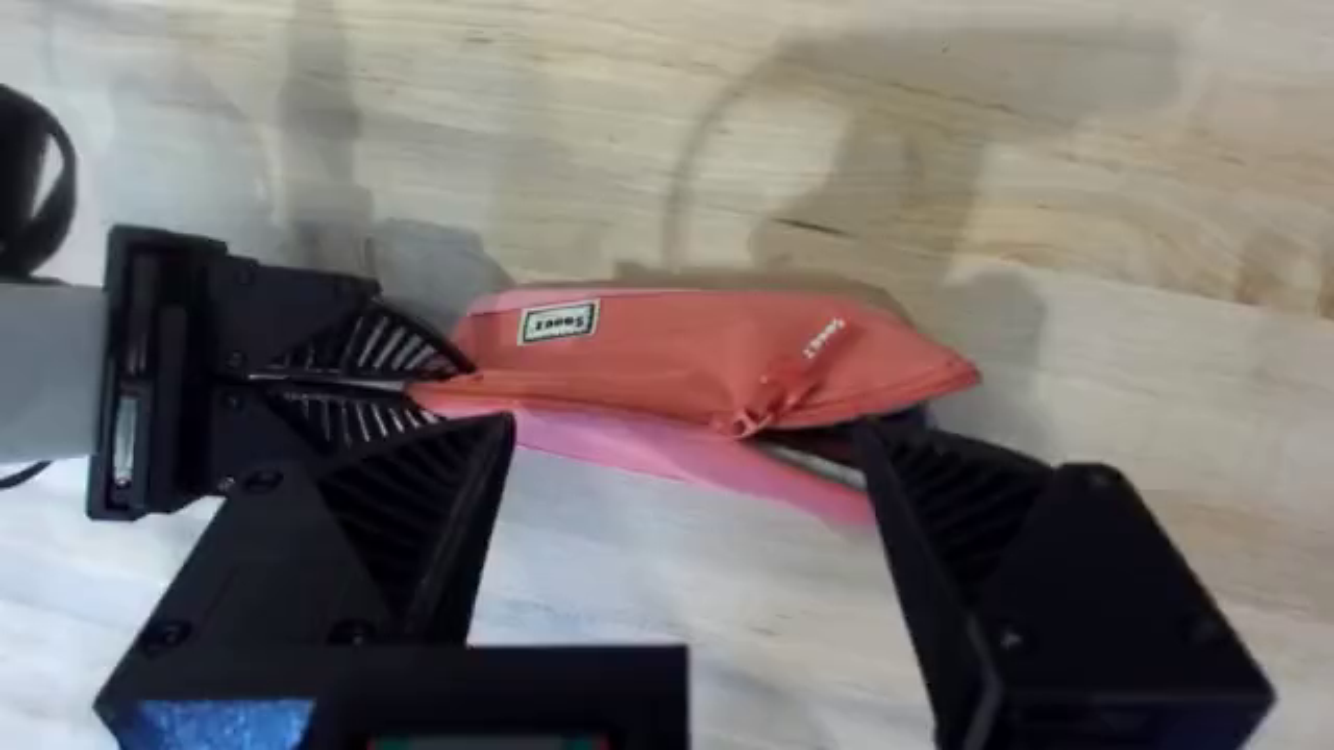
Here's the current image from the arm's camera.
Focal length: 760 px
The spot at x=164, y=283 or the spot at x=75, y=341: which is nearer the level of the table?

spot at x=164, y=283

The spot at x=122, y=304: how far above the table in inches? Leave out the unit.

5.4

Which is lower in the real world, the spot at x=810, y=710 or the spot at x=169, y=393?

spot at x=810, y=710

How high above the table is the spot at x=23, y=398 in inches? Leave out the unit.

6.6

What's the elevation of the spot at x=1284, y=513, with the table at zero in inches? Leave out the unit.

0.0

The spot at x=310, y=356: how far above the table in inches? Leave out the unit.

4.2

